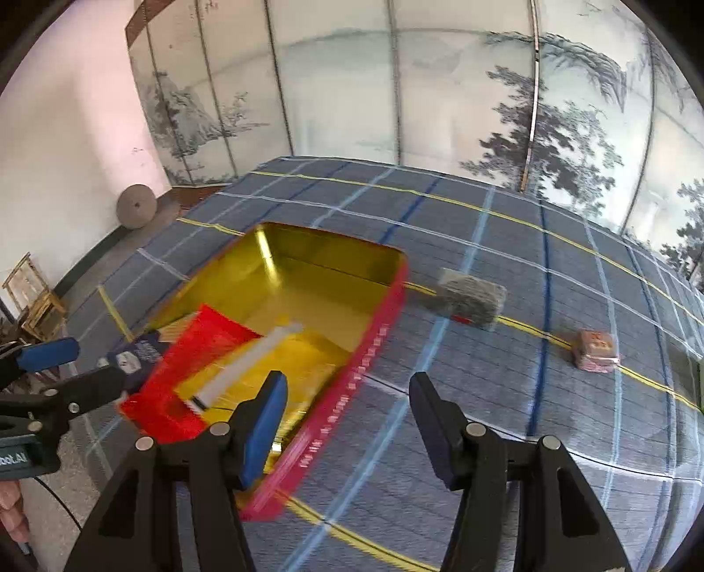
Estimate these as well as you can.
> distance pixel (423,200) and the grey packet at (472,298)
9.9 inches
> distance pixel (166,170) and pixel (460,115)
83.3 inches
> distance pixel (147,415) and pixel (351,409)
5.7 inches
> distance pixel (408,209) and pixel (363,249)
7.0 inches
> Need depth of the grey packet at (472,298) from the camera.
8.1 inches
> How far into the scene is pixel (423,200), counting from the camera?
15.6 inches
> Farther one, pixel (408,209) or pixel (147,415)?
Pixel (408,209)
